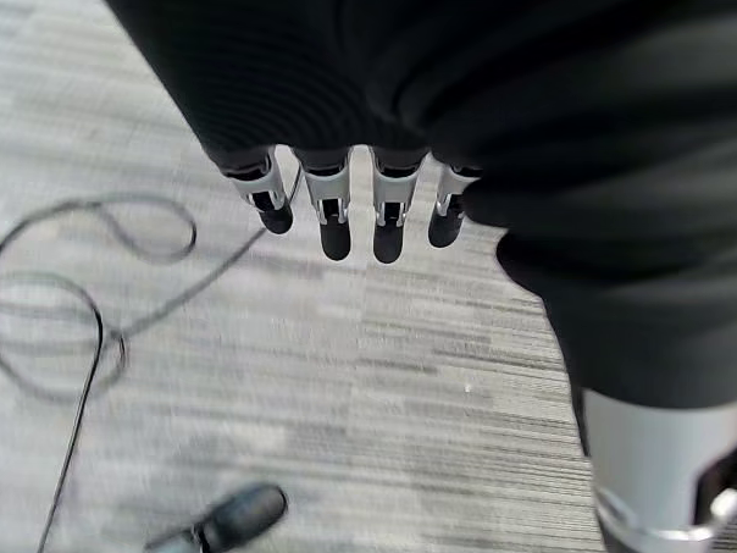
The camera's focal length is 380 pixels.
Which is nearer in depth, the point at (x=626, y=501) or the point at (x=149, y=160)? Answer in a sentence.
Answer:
That would be the point at (x=626, y=501).
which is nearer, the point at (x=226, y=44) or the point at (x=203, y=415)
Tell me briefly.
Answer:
Closer: the point at (x=226, y=44)
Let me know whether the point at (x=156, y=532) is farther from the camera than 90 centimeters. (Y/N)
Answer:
N
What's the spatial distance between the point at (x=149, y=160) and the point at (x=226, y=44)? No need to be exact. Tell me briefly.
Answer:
approx 73 centimeters
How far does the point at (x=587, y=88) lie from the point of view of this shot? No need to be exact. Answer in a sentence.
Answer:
The camera is 5 centimeters from the point at (x=587, y=88).
